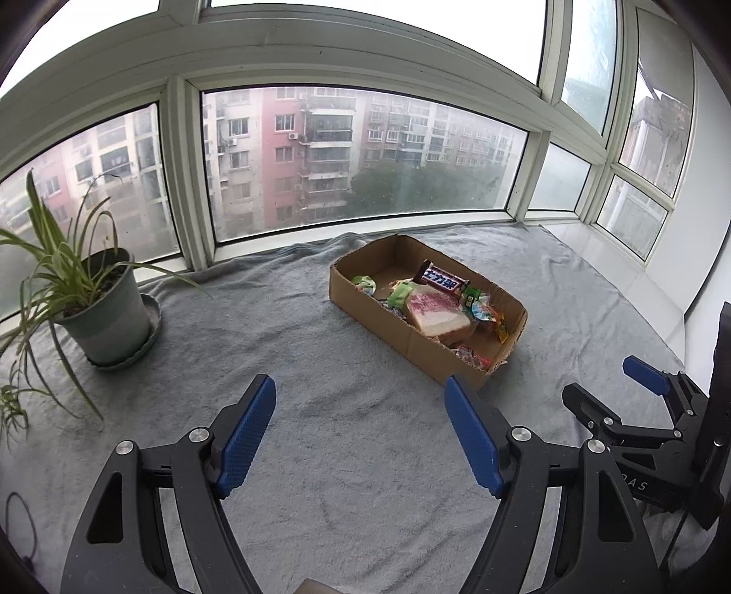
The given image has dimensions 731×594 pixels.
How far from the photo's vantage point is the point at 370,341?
37.4 cm

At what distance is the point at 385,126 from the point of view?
0.47 m

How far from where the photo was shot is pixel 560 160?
0.77 meters

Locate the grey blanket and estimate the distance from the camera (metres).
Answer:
(320, 457), 0.251 metres

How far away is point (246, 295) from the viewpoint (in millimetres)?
414

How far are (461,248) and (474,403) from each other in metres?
0.57

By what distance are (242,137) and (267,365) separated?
1.181ft

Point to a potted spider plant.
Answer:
[92, 293]

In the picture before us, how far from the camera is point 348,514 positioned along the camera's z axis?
0.21 metres

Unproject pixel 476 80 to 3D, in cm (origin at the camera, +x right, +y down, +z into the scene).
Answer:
(22.9, -43.9, 38.7)

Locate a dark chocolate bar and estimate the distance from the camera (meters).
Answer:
[441,280], 0.383 meters

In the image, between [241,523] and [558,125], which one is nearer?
[241,523]

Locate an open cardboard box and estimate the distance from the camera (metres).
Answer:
[414, 338], 0.321 metres

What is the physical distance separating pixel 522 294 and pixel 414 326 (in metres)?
0.30

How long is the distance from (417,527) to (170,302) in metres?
0.46

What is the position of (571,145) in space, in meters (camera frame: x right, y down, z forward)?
(0.763, -0.571, 0.674)

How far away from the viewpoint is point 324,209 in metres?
0.54

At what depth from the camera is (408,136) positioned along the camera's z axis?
506mm

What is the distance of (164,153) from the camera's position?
29.0 cm

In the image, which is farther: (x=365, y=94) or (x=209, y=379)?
(x=365, y=94)
